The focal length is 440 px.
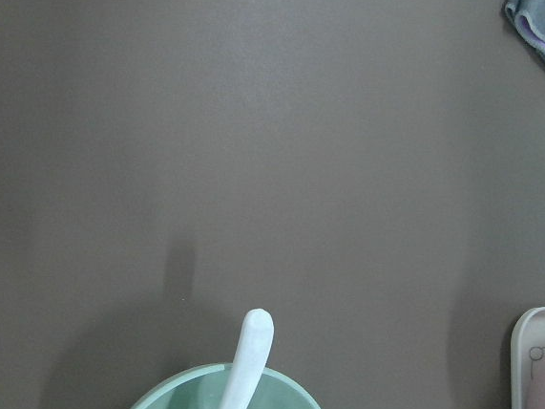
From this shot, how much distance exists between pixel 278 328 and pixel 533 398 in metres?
0.225

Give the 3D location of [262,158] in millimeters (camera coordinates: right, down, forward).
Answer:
(-7, -32, 308)

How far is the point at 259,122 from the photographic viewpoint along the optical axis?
309mm

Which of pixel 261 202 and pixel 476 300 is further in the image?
pixel 476 300

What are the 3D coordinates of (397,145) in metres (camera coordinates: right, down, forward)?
(0.100, -0.047, 0.357)

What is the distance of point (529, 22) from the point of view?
0.414 meters

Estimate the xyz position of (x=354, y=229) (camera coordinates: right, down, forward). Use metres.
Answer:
(0.061, 0.019, 0.333)

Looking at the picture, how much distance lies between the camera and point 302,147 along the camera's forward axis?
321 millimetres

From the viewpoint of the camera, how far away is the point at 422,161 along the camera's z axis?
366mm

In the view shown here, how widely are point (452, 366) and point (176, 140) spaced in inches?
10.94

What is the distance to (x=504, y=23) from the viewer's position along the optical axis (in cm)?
42.2

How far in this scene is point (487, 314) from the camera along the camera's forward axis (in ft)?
1.244

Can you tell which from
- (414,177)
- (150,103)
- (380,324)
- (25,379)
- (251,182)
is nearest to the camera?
(25,379)

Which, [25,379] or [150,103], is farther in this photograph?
[150,103]

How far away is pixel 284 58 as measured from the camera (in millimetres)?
323

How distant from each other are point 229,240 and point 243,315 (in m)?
0.050

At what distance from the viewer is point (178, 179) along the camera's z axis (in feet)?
0.928

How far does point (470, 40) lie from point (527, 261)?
20.5cm

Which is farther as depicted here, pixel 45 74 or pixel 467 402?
pixel 467 402

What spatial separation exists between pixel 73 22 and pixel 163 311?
184mm

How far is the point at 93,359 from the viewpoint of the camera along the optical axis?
0.830 ft

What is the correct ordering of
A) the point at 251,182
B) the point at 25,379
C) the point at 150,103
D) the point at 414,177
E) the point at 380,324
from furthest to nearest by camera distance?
the point at 414,177 > the point at 380,324 > the point at 251,182 > the point at 150,103 > the point at 25,379

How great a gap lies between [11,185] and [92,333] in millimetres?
95
